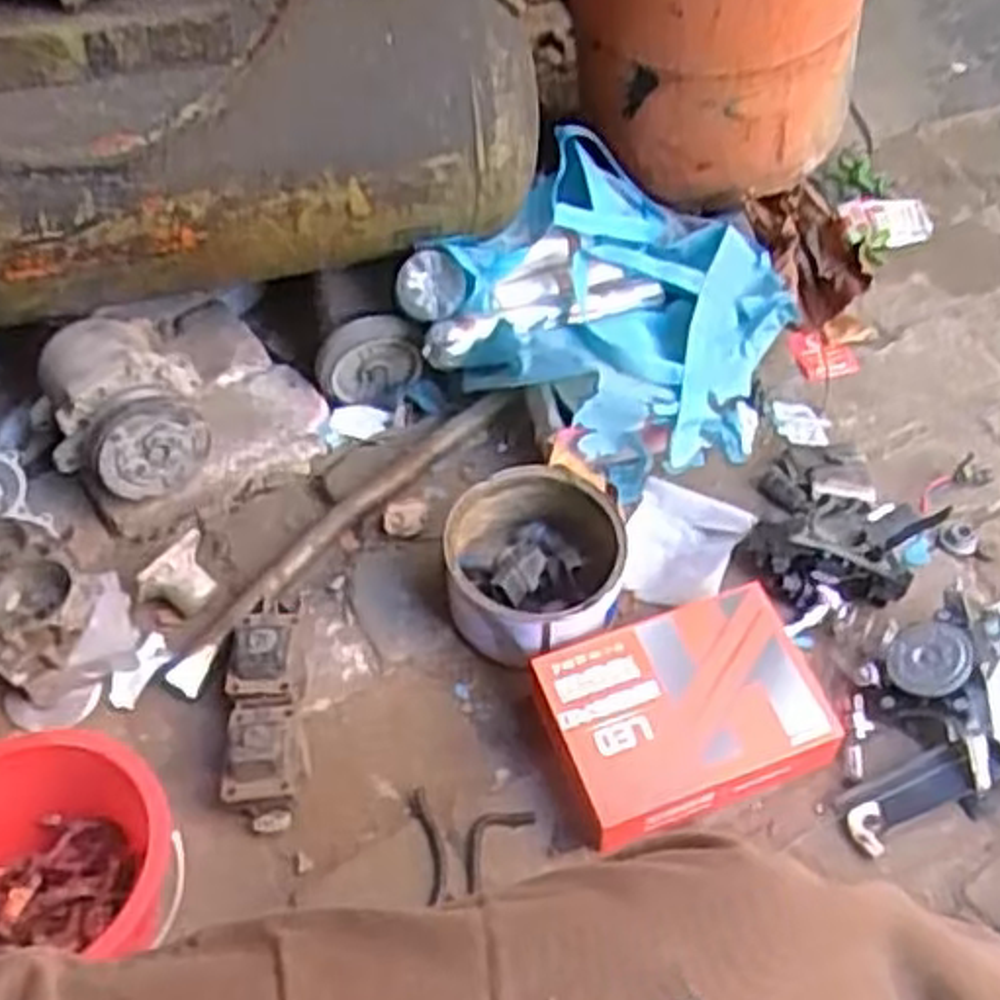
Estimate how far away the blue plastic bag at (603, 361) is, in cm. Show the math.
Opposite edges: (437, 243), (745, 458)
Actual span ≈ 37.8 cm
Span in the image = √((745 − 437)² + (458 − 243)²) = 376 px
Focal length ≈ 1160 px
Depth = focal length × actual span / span in the image = 1160 × 37.8 / 376 = 116.6 cm
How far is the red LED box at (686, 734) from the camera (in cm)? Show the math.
Opposite edges: (557, 758), (808, 661)
Actual span ≈ 21.6 cm
Span in the image = √((808 − 557)² + (758 − 661)²) = 269 px
Depth = focal length × actual span / span in the image = 1160 × 21.6 / 269 = 93.1 cm
